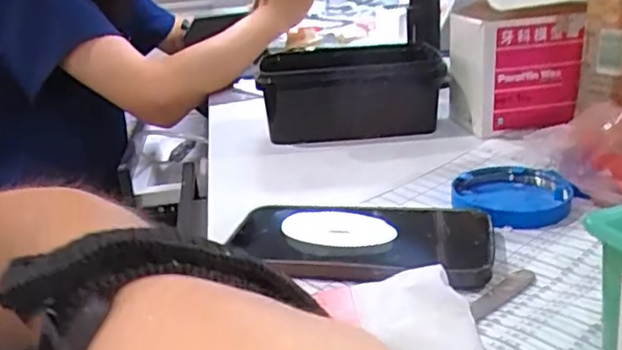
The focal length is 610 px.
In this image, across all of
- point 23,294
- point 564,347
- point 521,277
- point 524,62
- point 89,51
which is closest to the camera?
point 23,294

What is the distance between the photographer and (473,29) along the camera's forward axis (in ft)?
1.773

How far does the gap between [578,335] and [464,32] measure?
34.6 cm

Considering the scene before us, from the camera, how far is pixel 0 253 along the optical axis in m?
0.219

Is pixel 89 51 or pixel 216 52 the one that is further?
pixel 216 52

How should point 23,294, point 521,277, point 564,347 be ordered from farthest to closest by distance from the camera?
point 521,277, point 564,347, point 23,294

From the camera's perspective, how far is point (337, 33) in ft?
4.068

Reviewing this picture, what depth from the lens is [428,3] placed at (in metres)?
0.739

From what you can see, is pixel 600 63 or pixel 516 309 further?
pixel 600 63

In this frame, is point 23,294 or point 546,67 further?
point 546,67

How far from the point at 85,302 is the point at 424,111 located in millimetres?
523

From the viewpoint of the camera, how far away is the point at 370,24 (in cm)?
126.6

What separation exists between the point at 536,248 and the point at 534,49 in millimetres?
246

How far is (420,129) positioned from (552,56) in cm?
13.5

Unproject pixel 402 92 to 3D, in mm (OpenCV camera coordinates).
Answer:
(88, -79, 587)

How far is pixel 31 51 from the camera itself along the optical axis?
812 mm

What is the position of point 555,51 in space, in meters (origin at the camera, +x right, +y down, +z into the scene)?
(0.221, -0.111, 0.554)

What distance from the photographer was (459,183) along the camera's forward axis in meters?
0.448

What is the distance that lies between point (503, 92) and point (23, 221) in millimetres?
447

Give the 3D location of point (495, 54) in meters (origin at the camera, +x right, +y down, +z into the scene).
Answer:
(0.164, -0.107, 0.542)

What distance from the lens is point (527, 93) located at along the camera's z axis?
565 millimetres

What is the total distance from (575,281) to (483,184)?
130mm

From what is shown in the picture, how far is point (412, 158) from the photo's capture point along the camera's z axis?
0.540m
